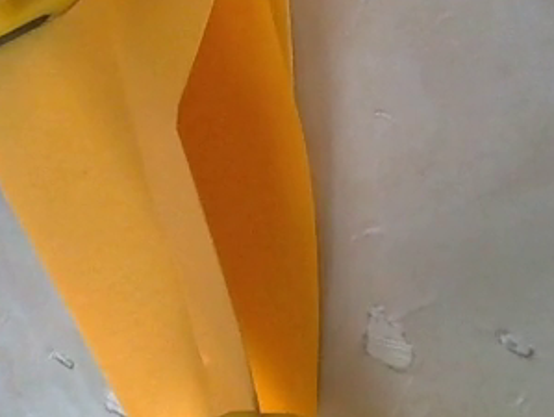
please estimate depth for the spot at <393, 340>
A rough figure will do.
about 0.09 m
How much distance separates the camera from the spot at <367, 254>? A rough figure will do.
about 0.09 m
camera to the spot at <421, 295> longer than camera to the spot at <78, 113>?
no
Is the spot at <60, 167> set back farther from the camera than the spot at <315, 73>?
yes
